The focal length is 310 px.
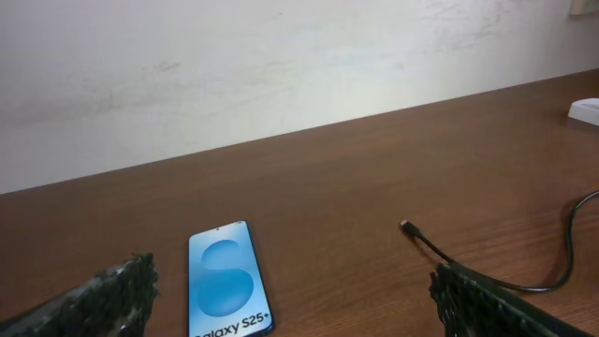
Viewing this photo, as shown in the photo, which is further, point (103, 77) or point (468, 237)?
point (103, 77)

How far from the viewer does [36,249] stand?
0.409 m

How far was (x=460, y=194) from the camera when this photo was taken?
15.71 inches

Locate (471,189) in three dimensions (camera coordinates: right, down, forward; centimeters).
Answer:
(23.0, 2.7, 40.7)

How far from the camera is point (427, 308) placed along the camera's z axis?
0.265 meters

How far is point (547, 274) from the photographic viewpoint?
0.916 ft

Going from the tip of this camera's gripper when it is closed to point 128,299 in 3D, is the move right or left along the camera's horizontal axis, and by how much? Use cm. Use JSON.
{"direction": "left", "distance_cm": 4.9}

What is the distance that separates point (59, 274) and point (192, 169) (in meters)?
0.250

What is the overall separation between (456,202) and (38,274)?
523 millimetres

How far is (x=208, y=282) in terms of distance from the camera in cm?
31.4

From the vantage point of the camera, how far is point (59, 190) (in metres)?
0.551

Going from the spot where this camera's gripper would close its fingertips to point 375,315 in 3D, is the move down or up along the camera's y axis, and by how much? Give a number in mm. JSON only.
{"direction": "down", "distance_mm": 95}

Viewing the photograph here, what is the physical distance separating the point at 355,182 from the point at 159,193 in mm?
316

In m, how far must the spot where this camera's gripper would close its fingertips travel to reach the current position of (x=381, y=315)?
0.208

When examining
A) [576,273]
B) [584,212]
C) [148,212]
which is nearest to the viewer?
[576,273]

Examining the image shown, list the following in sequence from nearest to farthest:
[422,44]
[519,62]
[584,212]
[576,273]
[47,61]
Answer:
[576,273]
[584,212]
[47,61]
[422,44]
[519,62]

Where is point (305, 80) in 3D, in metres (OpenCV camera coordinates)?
(0.011, -0.177, 0.609)

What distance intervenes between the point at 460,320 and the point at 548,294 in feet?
0.866

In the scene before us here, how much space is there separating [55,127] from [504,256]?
70.3 centimetres

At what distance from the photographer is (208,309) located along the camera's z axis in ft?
0.939

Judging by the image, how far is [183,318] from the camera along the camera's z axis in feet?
0.941

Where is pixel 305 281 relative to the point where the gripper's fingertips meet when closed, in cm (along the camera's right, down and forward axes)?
(0.7, 8.0, 21.3)

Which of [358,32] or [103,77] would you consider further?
[358,32]

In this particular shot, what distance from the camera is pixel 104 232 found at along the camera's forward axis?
0.423m

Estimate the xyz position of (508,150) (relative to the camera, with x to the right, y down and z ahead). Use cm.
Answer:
(33.3, -3.0, 48.1)

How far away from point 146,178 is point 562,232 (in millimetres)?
605

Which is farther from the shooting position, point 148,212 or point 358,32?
point 358,32
